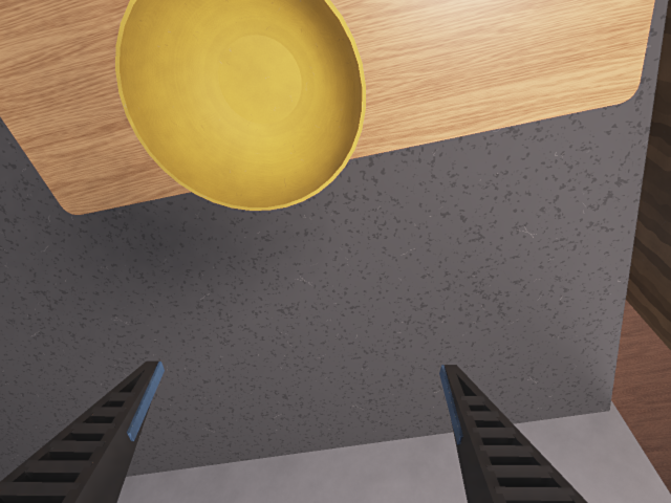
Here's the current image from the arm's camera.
The remaining forward travel before the fingers are even with the bowl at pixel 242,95 is 30.8 centimetres.
Aligning the TCP with the bowl requires a shift to the left.
Distance from the fingertips to the spot at pixel 285,156: 29.4 centimetres.
To be level with the spot at pixel 488,6, the gripper must still advance 30.8 centimetres.
Measured left/right from the fingertips, the spot at pixel 488,6 sits 13.9 centimetres right.
